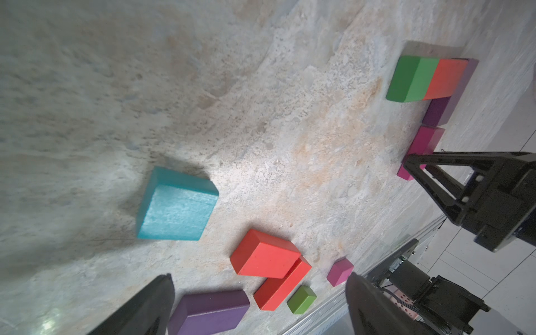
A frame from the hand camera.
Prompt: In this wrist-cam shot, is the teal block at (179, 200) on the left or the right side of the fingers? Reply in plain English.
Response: The lateral correction needed for the teal block at (179, 200) is to the left.

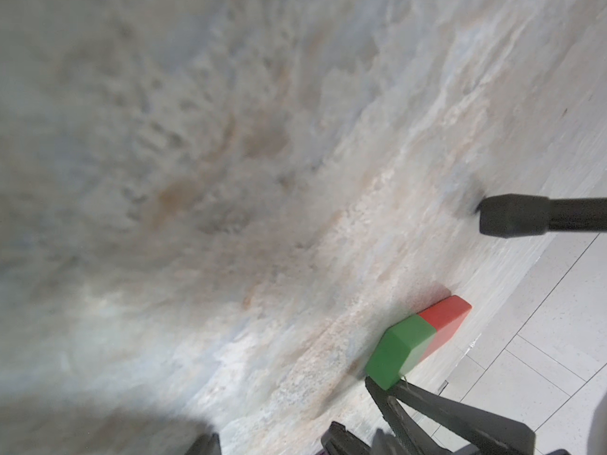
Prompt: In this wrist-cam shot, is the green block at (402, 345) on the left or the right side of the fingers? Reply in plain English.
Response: The lateral correction needed for the green block at (402, 345) is to the right.

